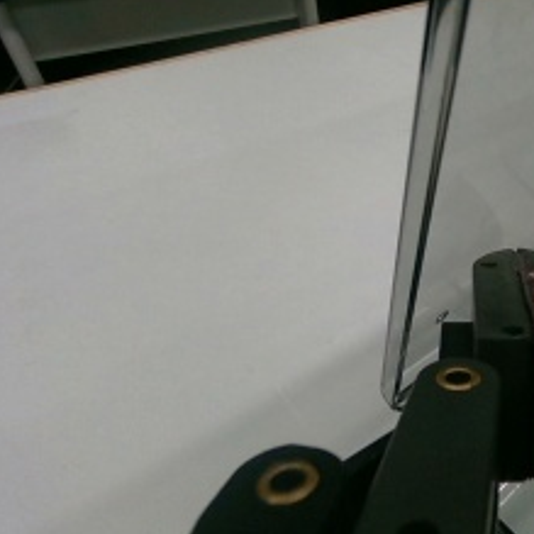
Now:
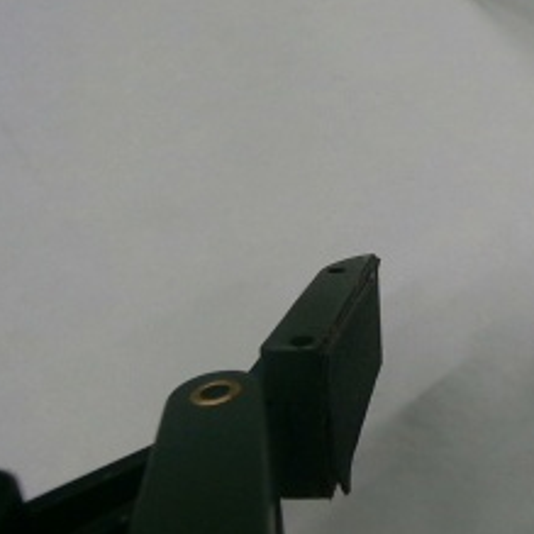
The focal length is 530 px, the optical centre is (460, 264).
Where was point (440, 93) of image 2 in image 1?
[109, 506]
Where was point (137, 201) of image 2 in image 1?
out of view
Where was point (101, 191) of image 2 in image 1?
out of view
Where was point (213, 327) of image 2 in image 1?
out of view
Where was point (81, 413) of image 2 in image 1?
out of view
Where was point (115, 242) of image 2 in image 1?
out of view
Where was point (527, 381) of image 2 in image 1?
out of view
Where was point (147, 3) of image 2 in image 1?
out of view
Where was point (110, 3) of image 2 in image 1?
out of view
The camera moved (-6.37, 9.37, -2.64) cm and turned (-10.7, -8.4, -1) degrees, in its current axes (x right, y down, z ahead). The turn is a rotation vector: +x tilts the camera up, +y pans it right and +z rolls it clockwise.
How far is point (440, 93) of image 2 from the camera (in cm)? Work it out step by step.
Match in image 1: (109, 506)
Lens distortion: small
Without the rotation = (109, 506) rotated by (10.7, 8.4, 1) degrees = (225, 376)
Parallax in y = 376 - 93 = 283 px
Pixels from centre = 376 - 264 = 112 px
Depth = (focal length * move down - pixels from centre * move ahead) / parallax = (530 * 9.37 - 112 * (-2.64)) / 283 = (4966.1 - (-295.68)) / 283 = 5261.78 / 283 = 18.6 cm
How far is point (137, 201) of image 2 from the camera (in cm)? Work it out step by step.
Match in image 1: out of view, so can't triangulate
Estimated depth: about 15.7 cm
